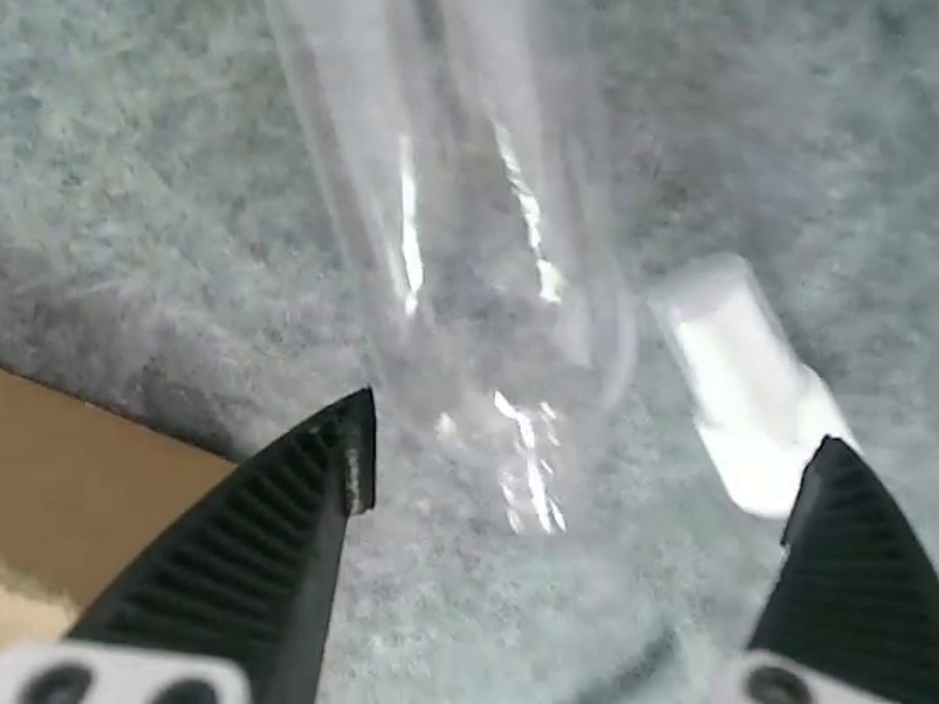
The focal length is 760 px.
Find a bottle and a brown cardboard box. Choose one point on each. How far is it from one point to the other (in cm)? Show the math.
Bottle: at (429, 16), depth ≈ 13.7 cm
Brown cardboard box: at (33, 492), depth ≈ 14.6 cm
Gap across the image ≈ 11.5 cm
Depth gap = 14.6 - 13.7 = 0.9 cm
Total distance = sqrt(gap across the image^2 + depth gap^2) = sqrt(11.5^2 + 0.9^2) = 11.5 cm
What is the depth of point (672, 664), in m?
0.176
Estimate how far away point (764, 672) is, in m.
0.073
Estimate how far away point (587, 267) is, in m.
0.148
